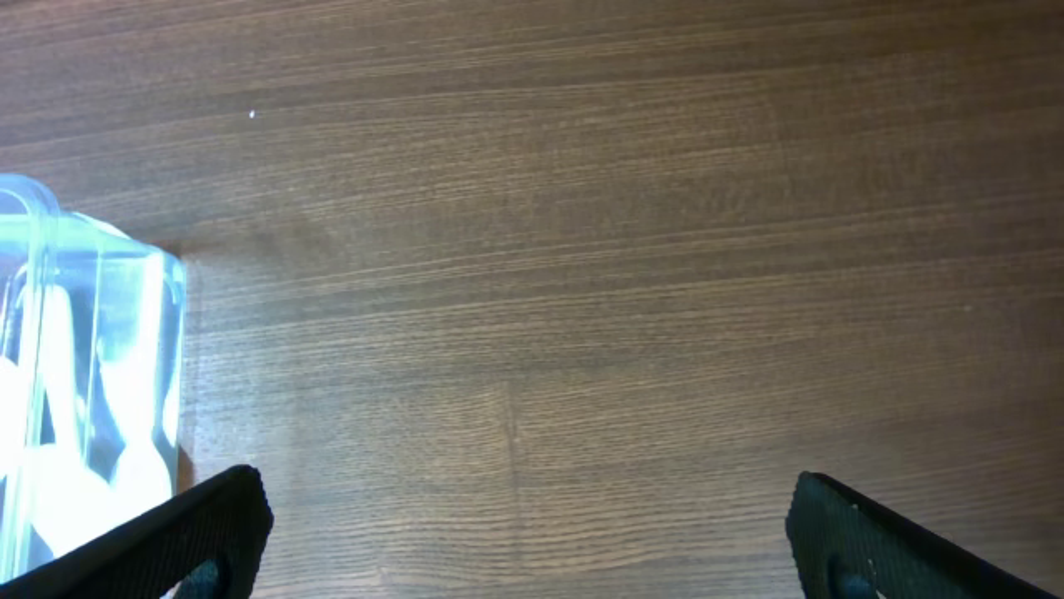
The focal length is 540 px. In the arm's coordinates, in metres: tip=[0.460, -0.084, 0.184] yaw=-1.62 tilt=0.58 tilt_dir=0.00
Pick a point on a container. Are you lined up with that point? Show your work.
Container: pixel (90, 283)
Going straight down, the gripper lands at: (539, 418)
Offset right in the picture: about -0.260 m
Offset up in the picture: about 0.073 m
Picture right, in the arm's axes = (cos(yaw), sin(yaw)) = (cos(-1.62), sin(-1.62)) = (-0.049, -0.999)
Picture up, in the arm's axes = (-sin(yaw), cos(yaw)) = (0.999, -0.049)
Move = offset right * picture right + offset up * picture up = -0.260 * (-0.049, -0.999) + 0.073 * (0.999, -0.049) = (0.086, 0.256) m
New position = tip + move = (0.460, -0.084) + (0.086, 0.256) = (0.546, 0.172) m
Distance to move = sqrt(0.086^2 + 0.256^2) = 0.270 m
Lined up (within 0.02 m)? 0.270 >= 0.02, so no
